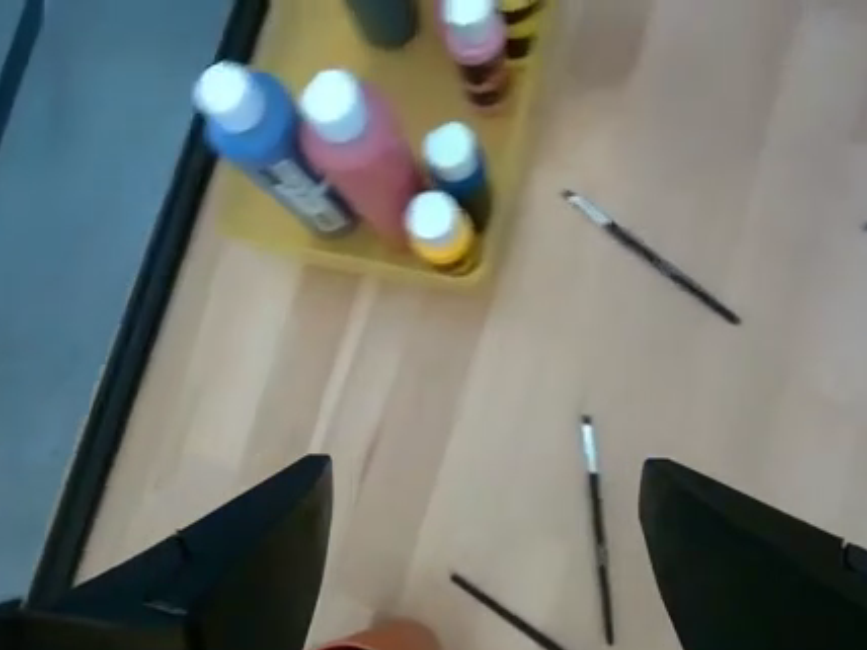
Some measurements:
### How far vertically does the pink bottle near (351, 134) sit from the gripper's forward line, in the gripper's own frame? I need it in cm. Number only. Count up as positive.
5.5

### Which side of the fingers is the pink bottle near (351, 134) on, and how far over? I need it in cm. Number only. Positive means left.
4.6

### What is the current distance between the fingertips and the yellow bottle near (442, 241)? I need it in cm. Number only.
27.1

